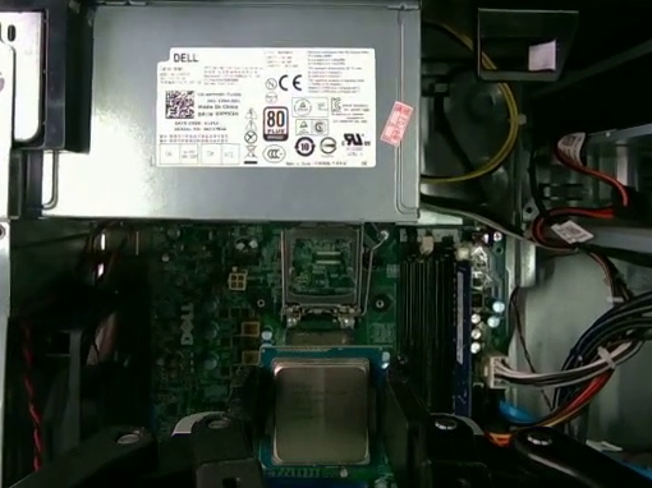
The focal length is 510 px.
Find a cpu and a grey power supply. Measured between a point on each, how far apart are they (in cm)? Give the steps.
Cpu: pixel (320, 410), depth ≈ 15.4 cm
Grey power supply: pixel (255, 104), depth ≈ 17.9 cm
Offset in the image plane ≈ 10.0 cm
Depth offset = 17.9 − 15.4 = 2.5 cm
Straight-line distance = √(offset in the image plane² + depth offset²) = √(10.0² + 2.5²) = 10.3 cm
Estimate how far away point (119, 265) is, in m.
0.267
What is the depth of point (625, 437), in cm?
33.4
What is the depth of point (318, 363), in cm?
15.6
